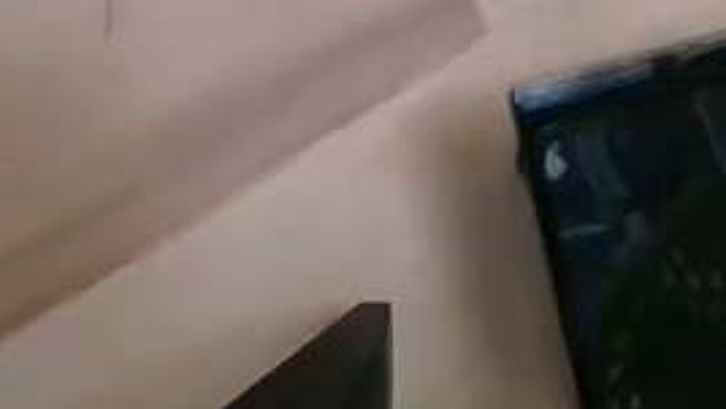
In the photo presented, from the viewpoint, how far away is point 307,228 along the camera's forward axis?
4.29 inches

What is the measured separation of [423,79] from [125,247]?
4.2 cm

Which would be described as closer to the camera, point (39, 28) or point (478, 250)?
point (39, 28)

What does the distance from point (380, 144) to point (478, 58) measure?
18 mm

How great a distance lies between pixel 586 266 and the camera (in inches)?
4.51

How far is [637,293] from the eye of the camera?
118 mm

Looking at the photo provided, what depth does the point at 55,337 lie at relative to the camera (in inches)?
3.89

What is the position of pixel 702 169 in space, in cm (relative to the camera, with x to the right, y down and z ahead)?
(4.9, -0.5, 12.1)

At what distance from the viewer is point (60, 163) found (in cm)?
9.8

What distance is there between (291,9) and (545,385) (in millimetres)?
62

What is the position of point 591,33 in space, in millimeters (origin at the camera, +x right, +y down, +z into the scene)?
(33, -25, 124)

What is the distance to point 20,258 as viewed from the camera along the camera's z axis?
9.7 cm

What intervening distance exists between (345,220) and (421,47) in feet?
0.081

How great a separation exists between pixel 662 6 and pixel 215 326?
80 mm

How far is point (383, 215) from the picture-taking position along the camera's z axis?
11.3 centimetres

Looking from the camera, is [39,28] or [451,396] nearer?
[39,28]

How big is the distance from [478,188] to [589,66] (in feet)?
0.083

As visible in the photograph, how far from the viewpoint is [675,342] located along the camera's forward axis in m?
0.092

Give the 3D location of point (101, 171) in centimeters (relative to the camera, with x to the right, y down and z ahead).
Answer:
(-2.8, -0.4, 10.0)

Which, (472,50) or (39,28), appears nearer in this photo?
(39,28)

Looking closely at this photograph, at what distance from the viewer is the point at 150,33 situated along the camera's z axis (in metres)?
0.101
